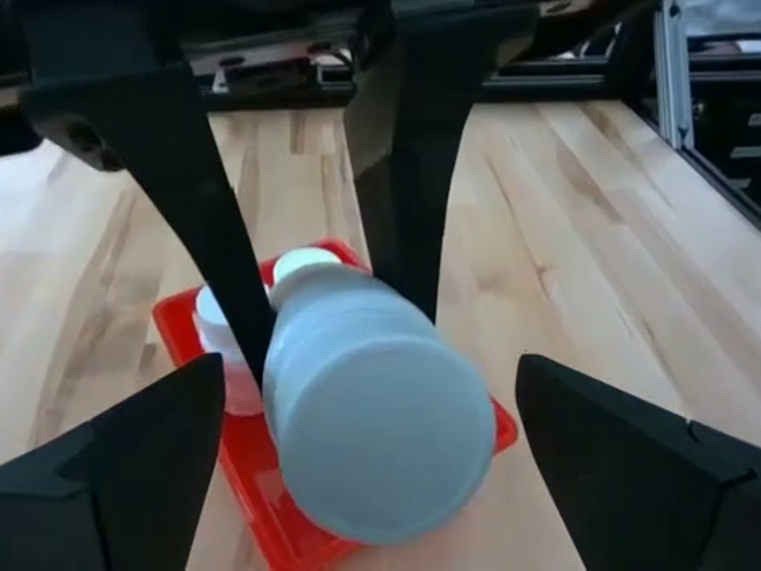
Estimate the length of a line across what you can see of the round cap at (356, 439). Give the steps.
Real size ≈ 3.6 cm
Edge pixels: (276, 439), (494, 439)
Apparent size = 494 - 276 = 218 px
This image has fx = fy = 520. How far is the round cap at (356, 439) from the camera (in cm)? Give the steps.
Distance = focal length · real size / apparent size = 520 · 3.6 / 218 = 8.6 cm
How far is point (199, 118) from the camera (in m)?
0.099
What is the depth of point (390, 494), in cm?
8.8
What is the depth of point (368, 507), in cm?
8.8
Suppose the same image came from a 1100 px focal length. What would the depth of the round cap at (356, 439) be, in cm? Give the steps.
Distance = focal length · real size / apparent size = 1100 · 3.6 / 218 = 18.2 cm
